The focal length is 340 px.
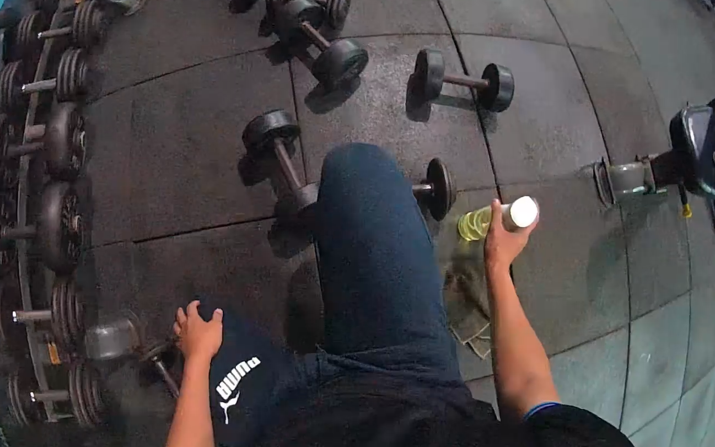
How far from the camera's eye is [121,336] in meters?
0.735

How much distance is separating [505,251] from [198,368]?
0.569m

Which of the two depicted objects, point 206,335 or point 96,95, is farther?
point 96,95

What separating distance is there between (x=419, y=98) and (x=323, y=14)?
0.352 meters

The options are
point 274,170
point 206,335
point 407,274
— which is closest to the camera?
point 407,274

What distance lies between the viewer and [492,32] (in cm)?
93.7

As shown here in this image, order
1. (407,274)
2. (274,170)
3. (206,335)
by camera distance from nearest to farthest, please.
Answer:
(407,274) < (206,335) < (274,170)

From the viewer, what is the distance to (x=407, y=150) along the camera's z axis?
0.855m

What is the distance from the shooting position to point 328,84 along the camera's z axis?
81.4 cm

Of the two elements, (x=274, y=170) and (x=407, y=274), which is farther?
(x=274, y=170)

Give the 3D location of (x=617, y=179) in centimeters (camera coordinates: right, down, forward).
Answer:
(83.2, -15.7, 84.8)

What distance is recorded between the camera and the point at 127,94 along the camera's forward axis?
80.8 cm

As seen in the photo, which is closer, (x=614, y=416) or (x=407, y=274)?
(x=407, y=274)

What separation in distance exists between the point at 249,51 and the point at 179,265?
613mm

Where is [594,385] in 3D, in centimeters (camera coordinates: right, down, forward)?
(78.4, 49.1, 80.9)

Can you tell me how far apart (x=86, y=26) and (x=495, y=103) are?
1.123m

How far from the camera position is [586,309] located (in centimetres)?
84.3

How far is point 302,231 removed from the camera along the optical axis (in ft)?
2.583

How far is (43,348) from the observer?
0.543 metres

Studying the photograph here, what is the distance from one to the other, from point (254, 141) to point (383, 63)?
16.79 inches

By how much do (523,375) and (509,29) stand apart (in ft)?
3.551

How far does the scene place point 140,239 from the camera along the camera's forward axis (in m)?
0.788

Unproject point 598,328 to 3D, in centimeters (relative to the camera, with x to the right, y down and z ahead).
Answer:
(76.9, 30.4, 83.6)
